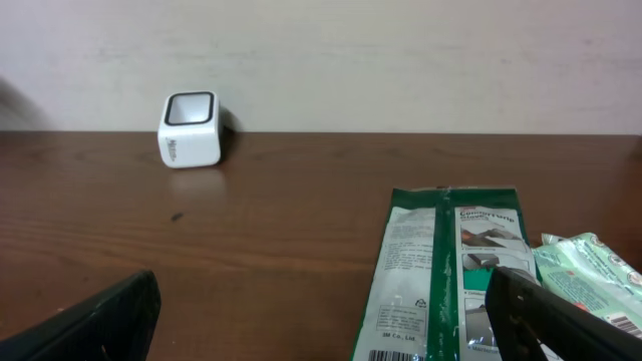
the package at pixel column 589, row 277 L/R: right
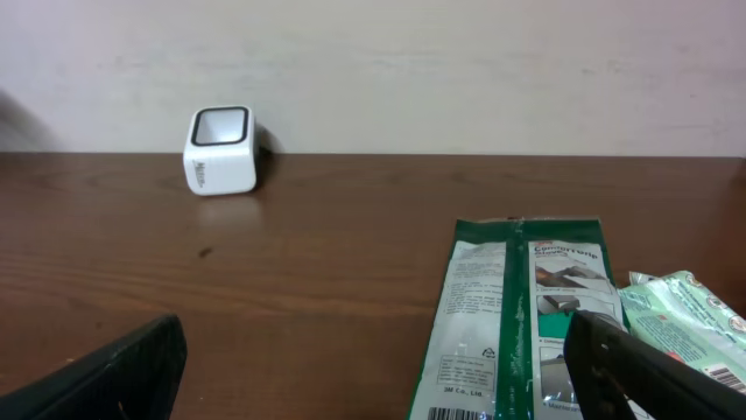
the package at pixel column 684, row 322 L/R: right
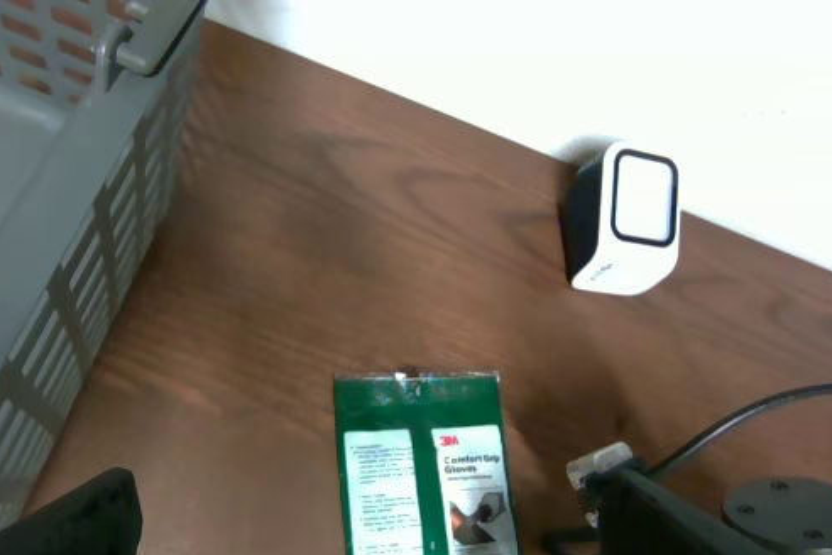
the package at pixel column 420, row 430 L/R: right
